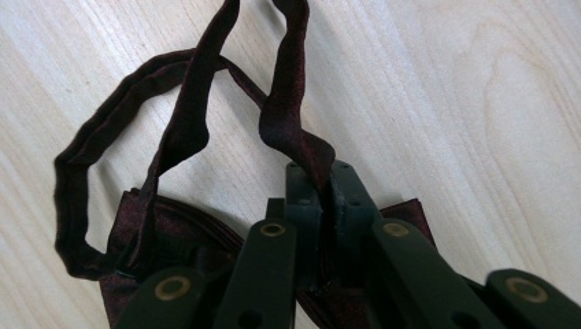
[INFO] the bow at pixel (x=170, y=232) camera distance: 9.6 cm
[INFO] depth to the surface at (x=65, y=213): 10.8 cm
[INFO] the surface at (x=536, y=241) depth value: 11.7 cm
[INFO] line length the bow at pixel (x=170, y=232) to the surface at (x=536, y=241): 13.8 cm
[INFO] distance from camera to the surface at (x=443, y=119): 11.2 cm
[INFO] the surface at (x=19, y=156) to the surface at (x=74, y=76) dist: 3.9 cm
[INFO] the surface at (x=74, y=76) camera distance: 11.2 cm
